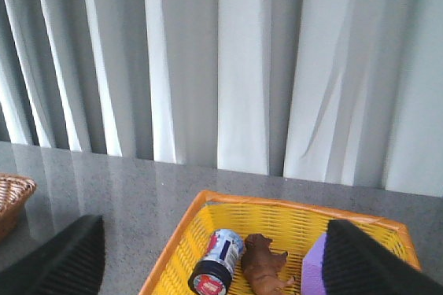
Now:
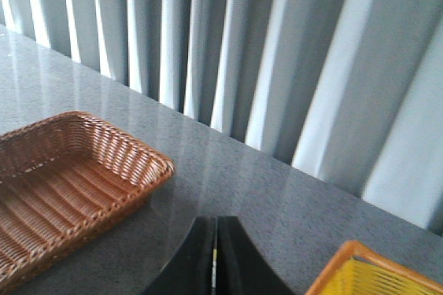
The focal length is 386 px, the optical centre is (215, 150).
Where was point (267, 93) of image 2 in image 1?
[112, 101]
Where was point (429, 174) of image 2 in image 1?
[254, 129]
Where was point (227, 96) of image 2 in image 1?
[78, 115]
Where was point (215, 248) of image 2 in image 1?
on the gripper
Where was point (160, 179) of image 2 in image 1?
[22, 196]
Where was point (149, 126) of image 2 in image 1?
[6, 162]
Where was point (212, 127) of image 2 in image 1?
[73, 149]
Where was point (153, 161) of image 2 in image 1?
[12, 185]
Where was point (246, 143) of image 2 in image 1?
[109, 153]
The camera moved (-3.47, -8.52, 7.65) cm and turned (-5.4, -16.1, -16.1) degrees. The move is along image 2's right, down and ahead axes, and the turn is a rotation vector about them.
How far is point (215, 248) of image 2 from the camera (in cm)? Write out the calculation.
In image 1: it moves with the camera, so can't triangulate
Estimated depth: about 9.6 cm
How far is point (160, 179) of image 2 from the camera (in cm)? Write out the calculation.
In image 1: (22, 196)
Lens distortion: small
With the camera's turn undone = (22, 196) rotated by (5.4, 16.1, 16.1) degrees = (143, 121)
Disparity in y = 121 - 179 = -58 px
Pixels from centre = 121 - 150 = -29 px
Depth = (focal length * move down - pixels from centre * move ahead) / disparity = (386 * (-8.52) - (-29) * 7.65) / (-58) = (-3288.72 - (-221.85)) / (-58) = -3066.87 / (-58) = 52.9 cm
